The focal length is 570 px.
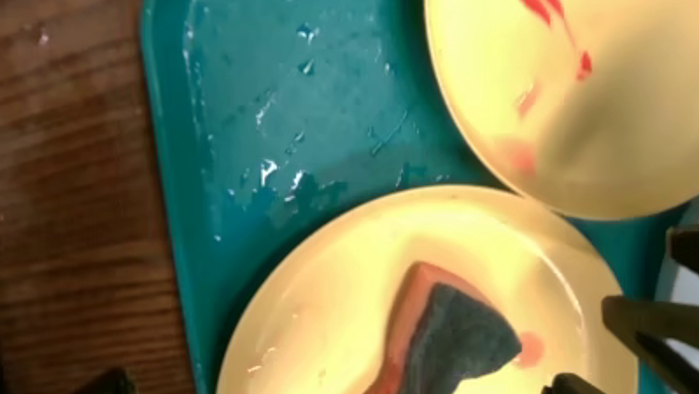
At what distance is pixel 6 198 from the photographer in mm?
212

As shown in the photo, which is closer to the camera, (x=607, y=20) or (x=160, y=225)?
(x=160, y=225)

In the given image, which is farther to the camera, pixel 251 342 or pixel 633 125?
pixel 633 125

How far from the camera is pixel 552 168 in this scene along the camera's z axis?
0.830 ft

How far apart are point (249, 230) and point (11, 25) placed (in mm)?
117

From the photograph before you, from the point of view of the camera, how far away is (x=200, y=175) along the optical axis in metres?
0.23

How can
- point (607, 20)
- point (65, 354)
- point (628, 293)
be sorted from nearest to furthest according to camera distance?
point (65, 354) → point (607, 20) → point (628, 293)

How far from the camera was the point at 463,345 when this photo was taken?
0.22 meters

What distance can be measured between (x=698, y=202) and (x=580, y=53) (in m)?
0.09

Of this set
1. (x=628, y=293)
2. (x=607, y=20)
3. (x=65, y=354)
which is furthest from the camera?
(x=628, y=293)

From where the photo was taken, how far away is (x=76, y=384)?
0.739 ft

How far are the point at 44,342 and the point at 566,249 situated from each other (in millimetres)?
219

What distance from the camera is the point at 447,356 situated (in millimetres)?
223

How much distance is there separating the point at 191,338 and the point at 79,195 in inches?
2.78

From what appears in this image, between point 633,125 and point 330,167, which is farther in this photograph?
point 633,125

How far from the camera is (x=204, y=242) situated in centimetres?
22.6

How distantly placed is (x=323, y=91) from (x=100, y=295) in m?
0.12

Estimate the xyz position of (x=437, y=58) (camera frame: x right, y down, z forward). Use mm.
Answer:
(32, -50, 208)

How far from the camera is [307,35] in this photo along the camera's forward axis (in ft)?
0.75

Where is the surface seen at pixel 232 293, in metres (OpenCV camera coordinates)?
(-0.048, 0.040, 0.233)

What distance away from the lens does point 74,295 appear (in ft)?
0.73

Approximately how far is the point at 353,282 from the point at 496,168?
0.08m

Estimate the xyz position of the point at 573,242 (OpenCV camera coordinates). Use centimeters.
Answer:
(9.6, 1.9, 24.3)
